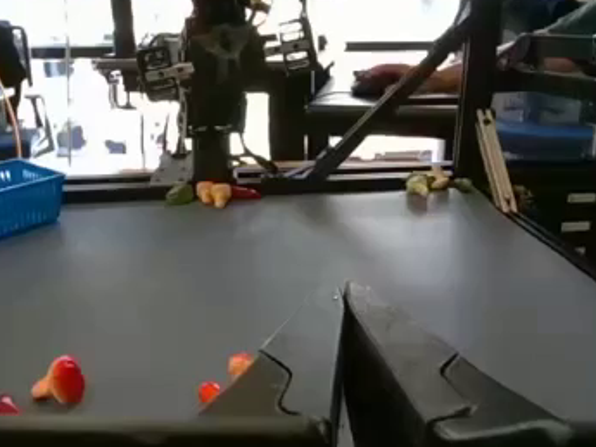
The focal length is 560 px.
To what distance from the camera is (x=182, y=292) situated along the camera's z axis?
1.642 feet

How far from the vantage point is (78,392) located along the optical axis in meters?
0.363

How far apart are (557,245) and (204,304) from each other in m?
0.369

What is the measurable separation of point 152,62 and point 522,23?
84.64 inches

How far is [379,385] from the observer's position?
0.077 metres

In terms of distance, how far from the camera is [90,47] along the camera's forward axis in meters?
3.100

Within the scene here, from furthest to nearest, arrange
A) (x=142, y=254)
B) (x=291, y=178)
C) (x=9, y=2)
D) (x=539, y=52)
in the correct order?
(x=9, y=2), (x=539, y=52), (x=291, y=178), (x=142, y=254)

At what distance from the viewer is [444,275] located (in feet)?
1.747

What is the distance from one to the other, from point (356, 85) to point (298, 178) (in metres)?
0.503

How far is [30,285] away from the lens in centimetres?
51.2

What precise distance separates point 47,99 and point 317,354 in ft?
11.258

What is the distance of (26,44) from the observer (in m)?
2.968

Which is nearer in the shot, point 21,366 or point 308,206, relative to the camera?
point 21,366

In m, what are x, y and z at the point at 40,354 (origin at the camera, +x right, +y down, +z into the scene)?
(-0.190, 0.097, 0.412)

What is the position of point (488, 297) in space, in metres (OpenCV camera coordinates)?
(0.165, 0.064, 0.489)

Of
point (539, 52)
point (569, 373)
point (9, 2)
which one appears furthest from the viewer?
point (9, 2)

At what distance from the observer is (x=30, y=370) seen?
394mm

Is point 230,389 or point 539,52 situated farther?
point 539,52

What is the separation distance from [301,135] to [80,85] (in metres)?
2.431

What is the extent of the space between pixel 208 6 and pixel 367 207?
0.304 metres

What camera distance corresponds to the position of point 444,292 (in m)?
0.499

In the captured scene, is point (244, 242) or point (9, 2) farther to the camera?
point (9, 2)

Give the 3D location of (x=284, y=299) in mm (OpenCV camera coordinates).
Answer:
(-12, 66, 490)
